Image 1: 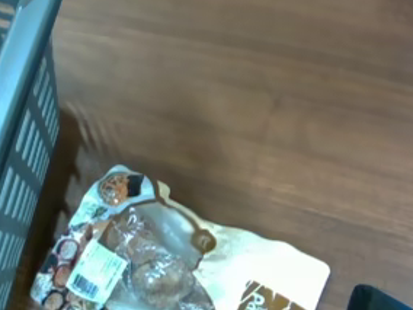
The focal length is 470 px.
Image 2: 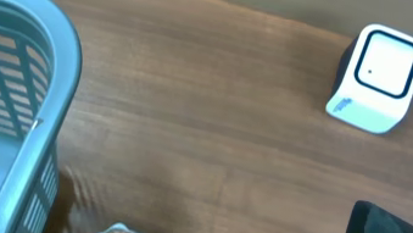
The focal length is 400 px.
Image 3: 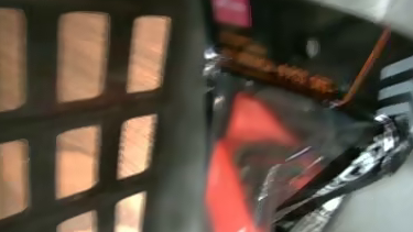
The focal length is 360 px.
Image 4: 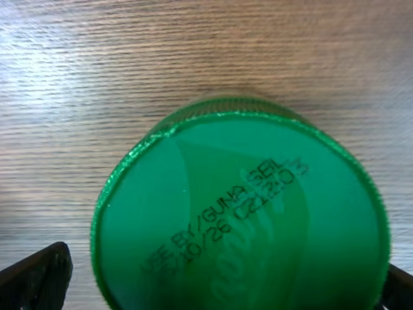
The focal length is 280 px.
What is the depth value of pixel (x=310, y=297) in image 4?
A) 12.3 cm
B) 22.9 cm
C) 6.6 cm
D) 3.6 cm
C
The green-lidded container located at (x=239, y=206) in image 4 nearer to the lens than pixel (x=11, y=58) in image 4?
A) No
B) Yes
B
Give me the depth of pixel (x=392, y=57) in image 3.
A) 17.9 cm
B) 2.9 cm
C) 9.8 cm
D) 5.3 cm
C
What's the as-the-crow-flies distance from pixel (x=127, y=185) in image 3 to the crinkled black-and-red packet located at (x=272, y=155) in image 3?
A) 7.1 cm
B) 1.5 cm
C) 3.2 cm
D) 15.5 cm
A
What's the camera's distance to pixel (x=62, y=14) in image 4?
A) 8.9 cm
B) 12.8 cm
B
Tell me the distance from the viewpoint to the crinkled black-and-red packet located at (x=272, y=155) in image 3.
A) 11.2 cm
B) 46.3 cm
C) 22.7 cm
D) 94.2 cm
A
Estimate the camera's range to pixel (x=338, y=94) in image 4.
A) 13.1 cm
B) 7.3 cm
A
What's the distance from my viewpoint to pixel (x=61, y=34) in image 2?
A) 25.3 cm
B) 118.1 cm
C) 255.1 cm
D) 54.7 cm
A
